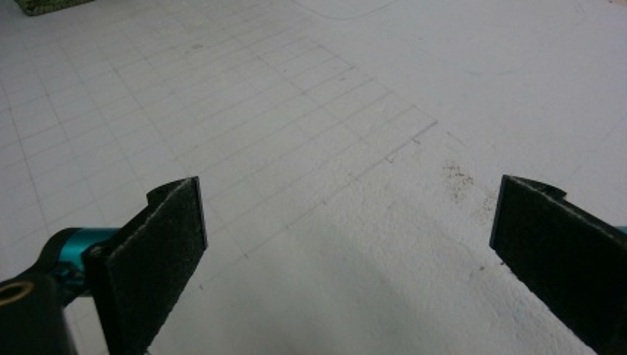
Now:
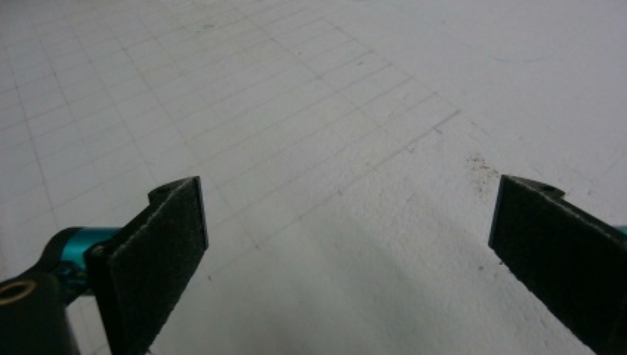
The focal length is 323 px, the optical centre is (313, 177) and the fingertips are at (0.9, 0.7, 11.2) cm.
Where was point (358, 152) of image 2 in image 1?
[341, 163]
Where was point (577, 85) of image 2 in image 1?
[544, 95]
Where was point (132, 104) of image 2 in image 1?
[123, 122]
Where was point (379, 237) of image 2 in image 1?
[362, 243]
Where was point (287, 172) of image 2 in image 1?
[274, 184]
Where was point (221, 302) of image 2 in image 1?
[212, 309]
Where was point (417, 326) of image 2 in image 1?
[398, 325]
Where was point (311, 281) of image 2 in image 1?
[298, 287]
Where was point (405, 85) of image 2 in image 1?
[385, 98]
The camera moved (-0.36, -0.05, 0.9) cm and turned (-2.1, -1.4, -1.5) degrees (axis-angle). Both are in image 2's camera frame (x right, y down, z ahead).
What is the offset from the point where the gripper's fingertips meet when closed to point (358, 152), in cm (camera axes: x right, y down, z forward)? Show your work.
In image 1: (341, 163)
Lens distortion: small
With the camera's turn undone = (341, 163) rotated by (2.1, 1.4, 1.5) degrees = (350, 152)
Disparity in x = 350 - 358 = -8 px, too small to triangulate
Depth ≈ 17.5 cm
Right of the camera = (x - centre x) · depth / focal length = (358 - 313) · 17.5 / 323 = 2.4 cm
Down from the camera = (y - centre y) · depth / focal length = (152 - 177) · 17.5 / 323 = -1.4 cm
Offset = (right, down, depth) - fingertips = (2.4, -1.4, 17.5) - (0.9, 0.7, 11.2) = (1.5, -2.1, 6.3) cm
Between the fingers? no
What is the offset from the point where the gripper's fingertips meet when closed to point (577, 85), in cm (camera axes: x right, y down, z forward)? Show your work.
In image 1: (544, 95)
Lens distortion: small
With the camera's turn undone = (544, 95) rotated by (2.1, 1.4, 1.5) degrees = (561, 87)
Disparity in x = 561 - 577 = -16 px
Pixels from centre = 561 - 313 = 248 px
Depth = (focal length · move right - pixels from centre · move ahead) / disparity = (323 · (-0.36) - 248 · 0.9) / (-16) = (-116.28 - 223.2) / (-16) = -339.48 / (-16) = 21.2 cm
Right of the camera ≈ 17.6 cm
Down from the camera ≈ -6.1 cm
Offset = (right, down, depth) - fingertips = (17.6, -6.1, 21.2) - (0.9, 0.7, 11.2) = (16.7, -6.8, 10.0) cm
Between the fingers? no
